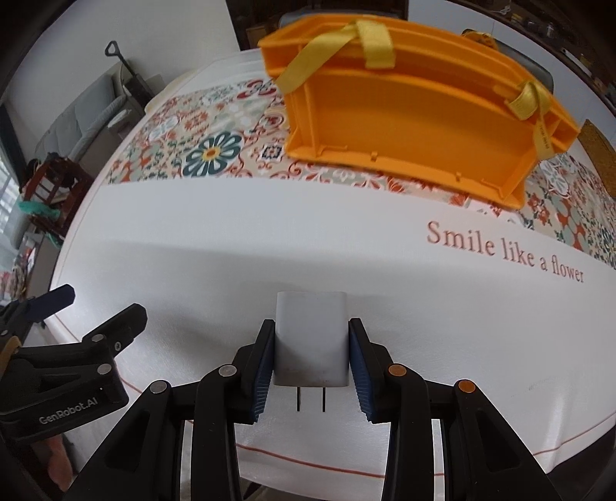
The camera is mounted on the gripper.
### How big is the depth gap between the spot at [375, 146] and the spot at [277, 334]? A rough figure will do.
around 11 centimeters

### Order the spot at [473, 98] and the spot at [349, 110] by distance to the camera: which is closest?
the spot at [473, 98]

### which of the spot at [398, 253] and the spot at [285, 202] does the camera see from farther away
the spot at [285, 202]

### From where this photo was taken, how far away is the spot at [472, 338]? A rough figure will do.
around 17 centimeters

